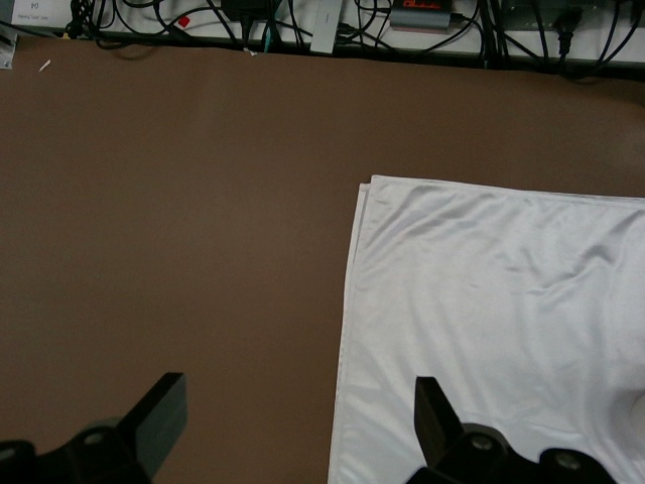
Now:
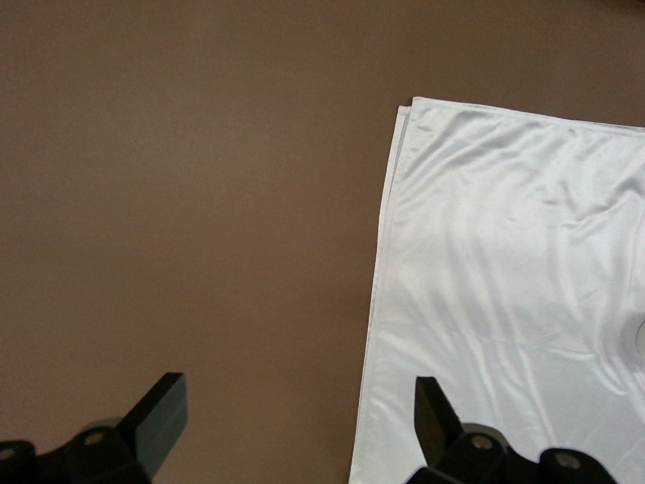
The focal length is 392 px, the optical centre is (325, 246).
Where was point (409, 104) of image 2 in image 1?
[369, 181]
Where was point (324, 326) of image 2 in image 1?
[294, 387]
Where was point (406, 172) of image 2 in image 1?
[368, 242]
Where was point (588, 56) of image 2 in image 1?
[535, 133]
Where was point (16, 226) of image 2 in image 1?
[48, 288]
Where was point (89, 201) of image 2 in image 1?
[103, 268]
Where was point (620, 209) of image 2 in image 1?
[588, 276]
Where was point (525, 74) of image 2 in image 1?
[476, 151]
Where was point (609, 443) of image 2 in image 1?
out of view
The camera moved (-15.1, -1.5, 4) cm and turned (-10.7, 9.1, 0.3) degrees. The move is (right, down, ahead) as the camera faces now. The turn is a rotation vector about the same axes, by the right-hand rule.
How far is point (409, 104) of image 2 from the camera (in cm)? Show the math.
Same point in image 1: (369, 181)
Lens distortion: small
Without the rotation = (369, 181) rotated by (10.7, -9.1, -0.3) degrees = (306, 103)
Shift in x = 306 - 409 = -103 px
Pixels from centre = 306 - 325 = -19 px
Depth = (focal length * move right - pixels from centre * move ahead) / shift = (392 * (-15.1) - (-19) * 4) / (-103) = (-5919.2 - (-76)) / (-103) = -5843.2 / (-103) = 56.7 cm
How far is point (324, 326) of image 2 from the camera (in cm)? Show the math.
Same point in image 1: (294, 387)
Lens distortion: small
Without the rotation = (294, 387) rotated by (10.7, -9.1, -0.3) degrees = (233, 311)
Shift in x = 233 - 324 = -91 px
Pixels from centre = 233 - 325 = -92 px
Depth = (focal length * move right - pixels from centre * move ahead) / shift = (392 * (-15.1) - (-92) * 4) / (-91) = (-5919.2 - (-368)) / (-91) = -5551.2 / (-91) = 61.0 cm
